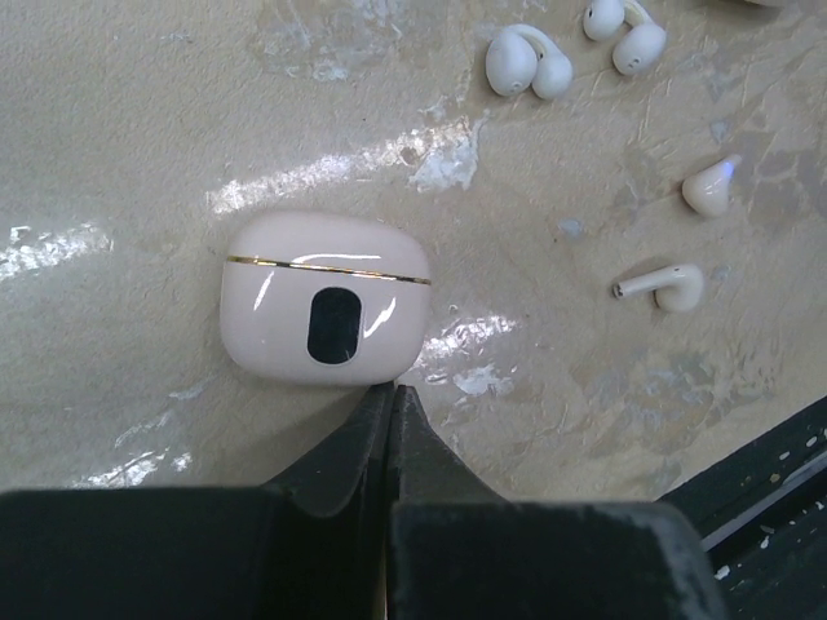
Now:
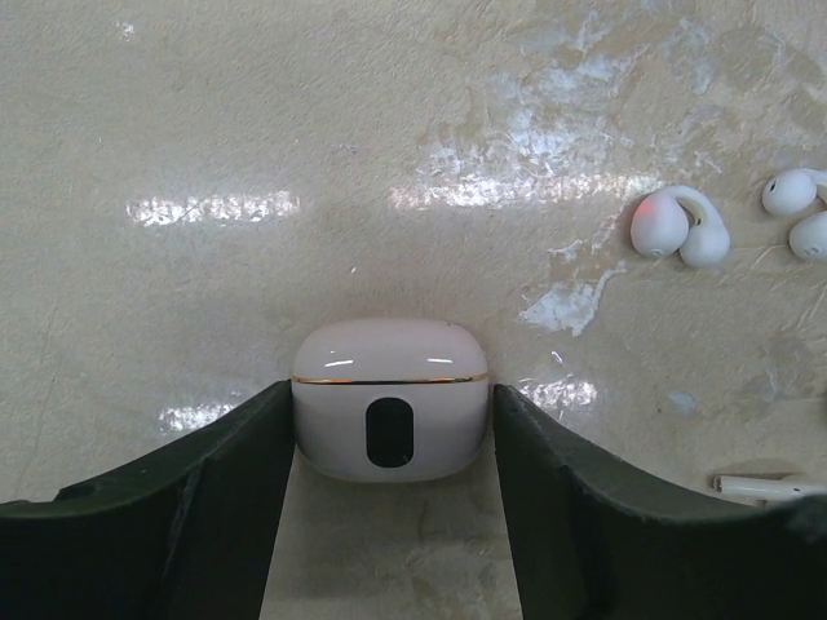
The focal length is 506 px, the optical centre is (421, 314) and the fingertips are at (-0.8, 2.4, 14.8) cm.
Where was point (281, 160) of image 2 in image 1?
[103, 63]
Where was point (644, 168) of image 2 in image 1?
[481, 17]
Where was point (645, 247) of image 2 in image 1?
[504, 85]
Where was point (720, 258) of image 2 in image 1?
[568, 84]
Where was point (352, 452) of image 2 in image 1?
[292, 344]
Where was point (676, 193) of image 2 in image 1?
[516, 29]
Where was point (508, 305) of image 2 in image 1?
[397, 173]
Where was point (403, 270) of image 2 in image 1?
[282, 161]
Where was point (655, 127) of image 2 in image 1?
out of view
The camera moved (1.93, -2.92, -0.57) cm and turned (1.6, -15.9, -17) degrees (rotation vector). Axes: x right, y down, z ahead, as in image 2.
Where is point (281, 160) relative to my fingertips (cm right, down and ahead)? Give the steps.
Same point in image 1: (103, 63)
Lens distortion: small
With the camera's turn undone = (103, 63) rotated by (-1.6, 15.9, 17) degrees = (346, 51)
Shift in y = 51 - 160 = -109 px
Pixels from centre = 51 - 314 = -263 px
Depth = (focal length × move down - pixels from centre × move ahead) / shift = (506 × (-2.92) - (-263) × (-0.57)) / (-109) = (-1477.52 - 149.91) / (-109) = -1627.43 / (-109) = 14.9 cm
Right of the camera = (x - centre x) × depth / focal length = (281 - 421) × 14.9 / 506 = -4.1 cm
Down from the camera = (y - centre y) × depth / focal length = (160 - 314) × 14.9 / 506 = -4.5 cm
Offset = (right, down, depth) - fingertips = (-4.1, -4.5, 14.9) - (-0.8, 2.4, 14.8) = (-3.3, -6.9, 0.1) cm
Between the fingers? no
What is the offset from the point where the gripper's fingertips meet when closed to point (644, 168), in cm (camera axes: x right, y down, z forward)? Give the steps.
Same point in image 1: (481, 17)
Lens distortion: small
With the camera's turn undone = (481, 17) rotated by (-1.6, 15.9, 17) degrees = (721, 61)
Shift in y = 61 - 168 = -107 px
Pixels from centre = 61 - 314 = -253 px
Depth = (focal length × move down - pixels from centre × move ahead) / shift = (506 × (-2.92) - (-253) × (-0.57)) / (-107) = (-1477.52 - 144.21) / (-107) = -1621.73 / (-107) = 15.2 cm
Right of the camera = (x - centre x) × depth / focal length = (644 - 421) × 15.2 / 506 = 6.7 cm
Down from the camera = (y - centre y) × depth / focal length = (168 - 314) × 15.2 / 506 = -4.4 cm
Offset = (right, down, depth) - fingertips = (6.7, -4.4, 15.2) - (-0.8, 2.4, 14.8) = (7.5, -6.8, 0.4) cm
Between the fingers? no
